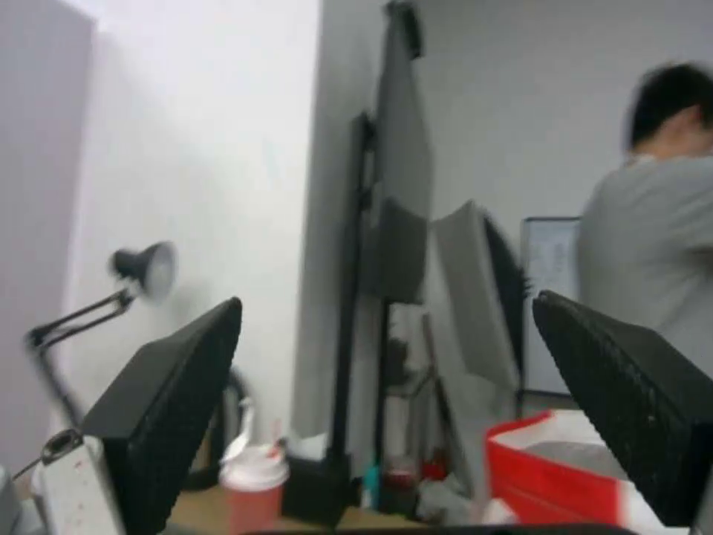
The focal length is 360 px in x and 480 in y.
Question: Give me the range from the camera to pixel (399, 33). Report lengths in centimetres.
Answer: 97.3

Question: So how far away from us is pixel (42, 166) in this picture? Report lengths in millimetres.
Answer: 1141

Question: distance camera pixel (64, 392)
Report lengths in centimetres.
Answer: 89.5

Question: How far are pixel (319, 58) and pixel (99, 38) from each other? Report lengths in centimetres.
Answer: 85.2

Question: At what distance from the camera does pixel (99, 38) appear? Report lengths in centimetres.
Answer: 125.2

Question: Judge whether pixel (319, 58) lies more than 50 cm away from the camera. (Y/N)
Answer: Y.

